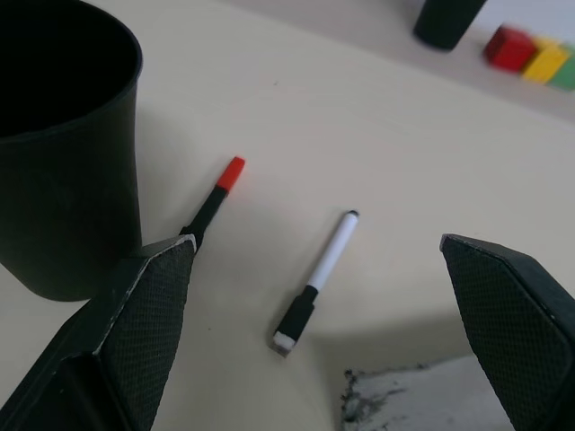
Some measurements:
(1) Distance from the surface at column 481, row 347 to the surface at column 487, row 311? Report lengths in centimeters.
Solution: 1.0 cm
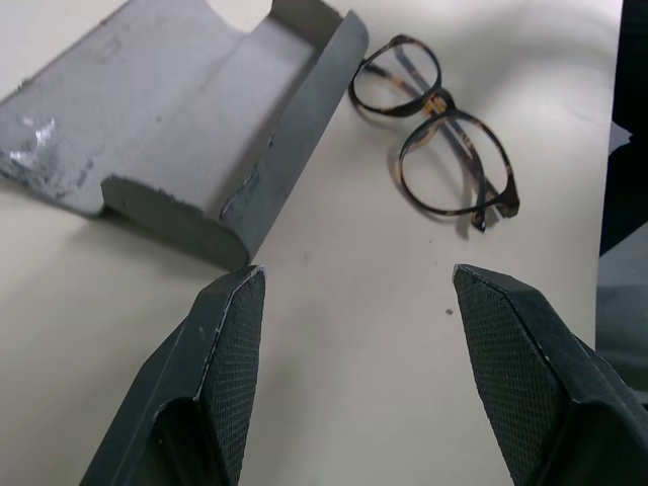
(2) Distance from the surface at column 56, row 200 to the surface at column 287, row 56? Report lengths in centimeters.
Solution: 14.3 cm
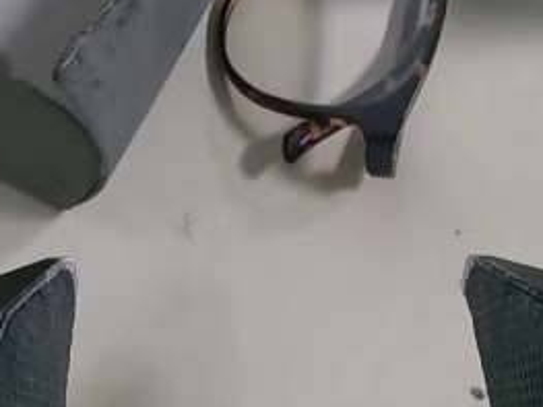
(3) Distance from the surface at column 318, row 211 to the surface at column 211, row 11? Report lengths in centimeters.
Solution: 5.4 cm
